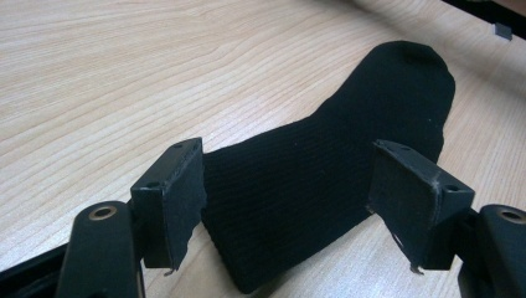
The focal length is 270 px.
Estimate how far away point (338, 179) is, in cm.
15.2
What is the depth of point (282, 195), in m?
0.137
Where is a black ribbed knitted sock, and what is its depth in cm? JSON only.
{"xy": [287, 180], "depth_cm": 14.4}
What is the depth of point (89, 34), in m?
0.198
